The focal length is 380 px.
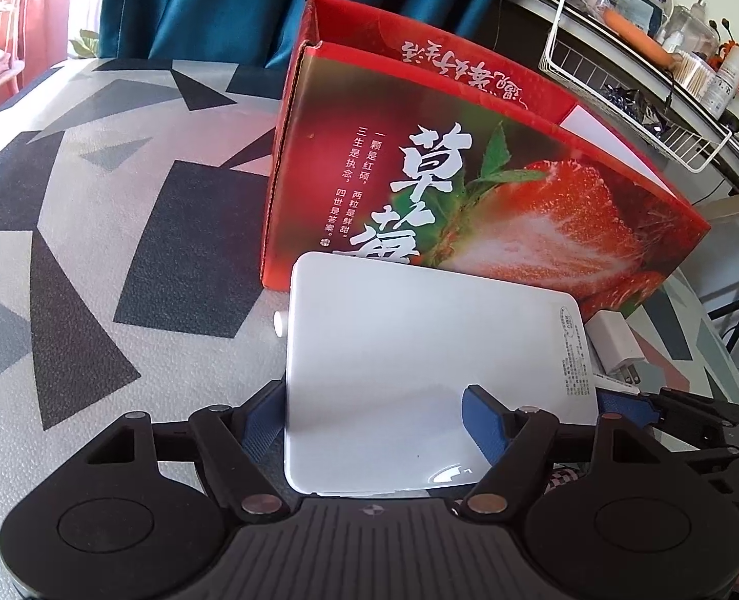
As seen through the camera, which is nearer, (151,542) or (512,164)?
(151,542)

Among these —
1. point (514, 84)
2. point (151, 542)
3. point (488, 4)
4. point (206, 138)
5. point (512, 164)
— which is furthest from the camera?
point (488, 4)

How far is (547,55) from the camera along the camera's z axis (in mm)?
424

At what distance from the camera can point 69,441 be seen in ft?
0.378

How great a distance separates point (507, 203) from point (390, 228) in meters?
0.058

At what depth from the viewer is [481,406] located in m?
0.124

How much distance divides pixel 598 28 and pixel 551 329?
0.516m

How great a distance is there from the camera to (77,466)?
0.058 m

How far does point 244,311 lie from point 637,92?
0.697 m

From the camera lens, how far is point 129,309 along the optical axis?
165 mm

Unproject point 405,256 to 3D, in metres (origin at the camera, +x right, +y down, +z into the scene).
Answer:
(0.018, -0.022, 0.192)

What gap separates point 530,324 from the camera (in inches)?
7.31

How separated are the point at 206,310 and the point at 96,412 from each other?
0.250 feet

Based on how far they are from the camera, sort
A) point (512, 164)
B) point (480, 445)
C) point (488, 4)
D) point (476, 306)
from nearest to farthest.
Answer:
point (480, 445) → point (512, 164) → point (476, 306) → point (488, 4)

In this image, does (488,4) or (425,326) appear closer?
(425,326)

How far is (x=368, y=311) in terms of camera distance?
0.158 m

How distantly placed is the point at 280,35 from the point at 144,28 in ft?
0.633

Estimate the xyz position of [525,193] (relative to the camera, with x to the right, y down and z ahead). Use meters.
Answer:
(0.074, -0.051, 0.168)

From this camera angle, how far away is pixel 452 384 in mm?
158

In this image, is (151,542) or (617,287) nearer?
(151,542)

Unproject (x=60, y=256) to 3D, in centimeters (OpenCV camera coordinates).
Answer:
(-17.7, -2.5, 16.5)

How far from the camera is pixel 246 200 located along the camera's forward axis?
243mm

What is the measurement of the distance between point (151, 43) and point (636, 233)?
0.585 m
